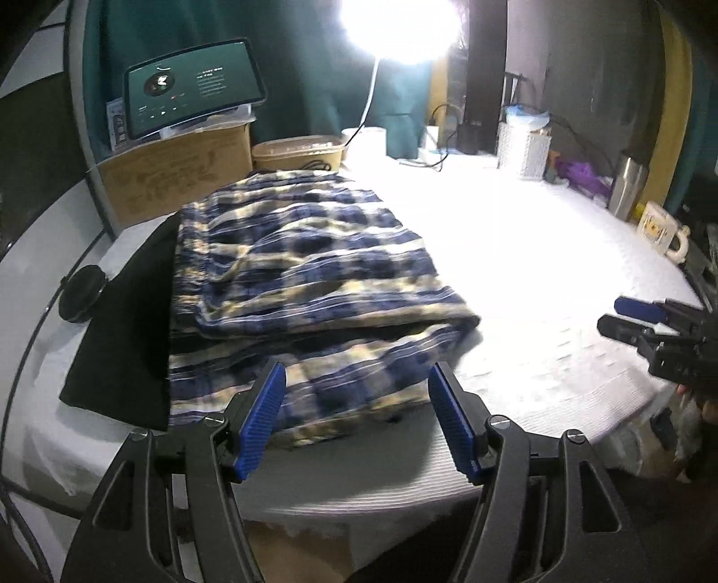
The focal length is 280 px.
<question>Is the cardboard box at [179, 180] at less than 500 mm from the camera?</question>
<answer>yes</answer>
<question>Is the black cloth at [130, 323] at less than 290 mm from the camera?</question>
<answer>yes</answer>
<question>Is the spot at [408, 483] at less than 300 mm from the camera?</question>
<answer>yes</answer>
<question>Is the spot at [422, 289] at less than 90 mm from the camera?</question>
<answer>no</answer>
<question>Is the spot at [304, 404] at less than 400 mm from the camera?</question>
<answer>yes</answer>
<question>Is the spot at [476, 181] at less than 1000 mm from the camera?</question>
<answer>yes</answer>
